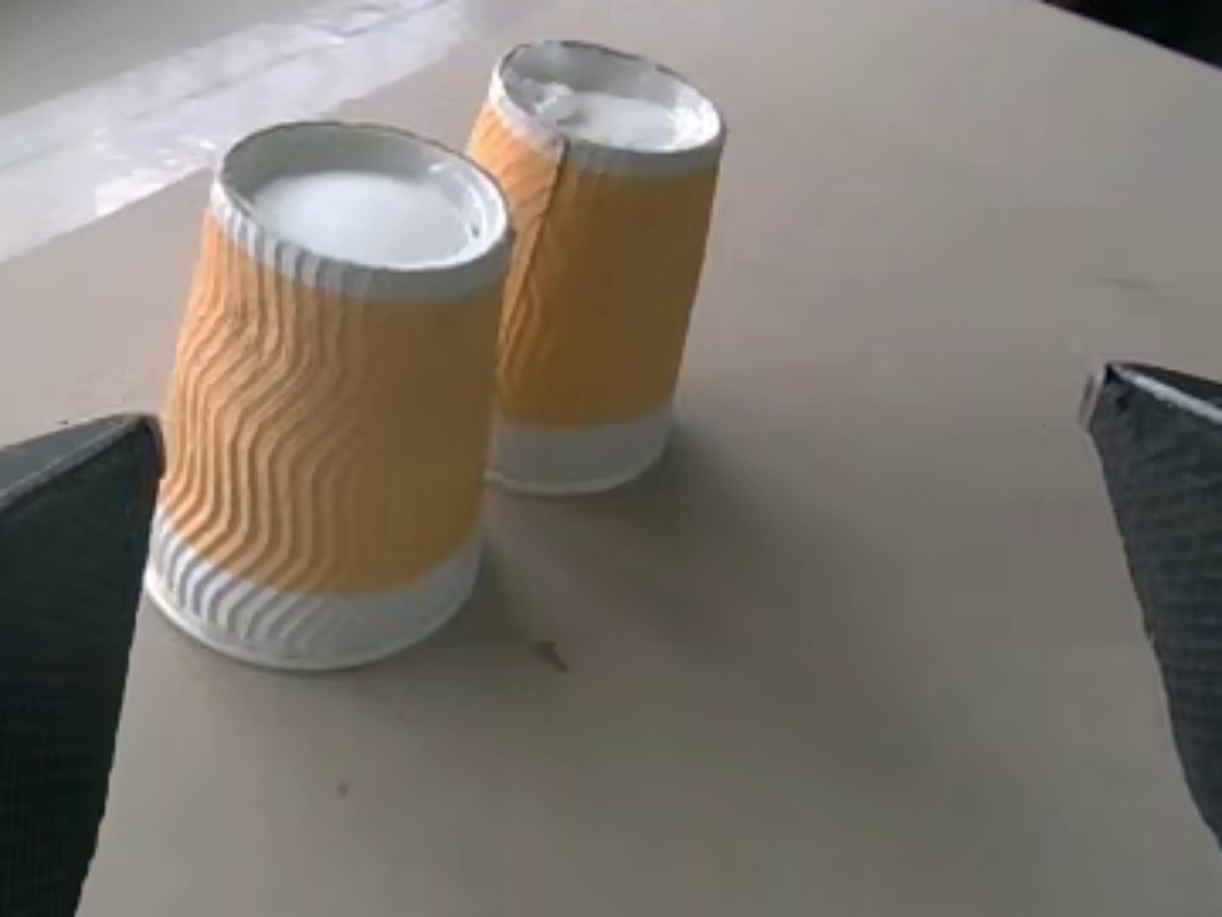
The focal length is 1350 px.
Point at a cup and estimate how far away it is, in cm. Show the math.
Pixel: (334, 402)
Edges: (299, 667), (373, 125)
Apparent span = √((373 − 299)² + (667 − 125)²) = 547 px
Physical span ≈ 10.0 cm
Distance = focal length × physical span ÷ apparent span = 1350 × 10.0 ÷ 547 = 24.7 cm
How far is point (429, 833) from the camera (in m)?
0.224
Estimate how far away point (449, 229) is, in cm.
23.3
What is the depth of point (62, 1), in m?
0.462
